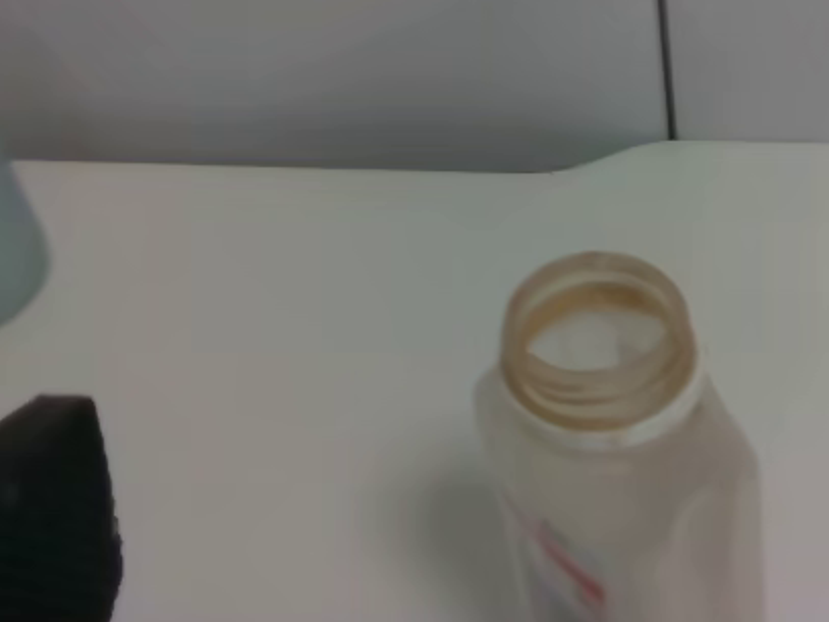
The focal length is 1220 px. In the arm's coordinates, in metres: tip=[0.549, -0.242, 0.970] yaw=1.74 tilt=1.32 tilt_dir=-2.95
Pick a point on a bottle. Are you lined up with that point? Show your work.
Bottle: at (626, 470)
Going straight down, the gripper lands: below the picture
Gap right in the picture ~ -0.005 m
Gap up in the picture ~ 0.073 m
Picture right, in the arm's axes = (cos(yaw), sin(yaw)) = (cos(1.74), sin(1.74)) = (-0.168, 0.986)
Picture up, in the arm's axes = (-sin(yaw), cos(yaw)) = (-0.986, -0.168)
Move = gap right * picture right + gap up * picture up = -0.005 * (-0.168, 0.986) + 0.073 * (-0.986, -0.168) = (-0.071, -0.017) m
Goal = tip + move = (0.549, -0.242) + (-0.071, -0.017) = (0.478, -0.259) m
Length of the move = sqrt((-0.071)**2 + (-0.017)**2) = 0.073 m
Lined up (within 0.02 m)? 0.073 >= 0.02, so no
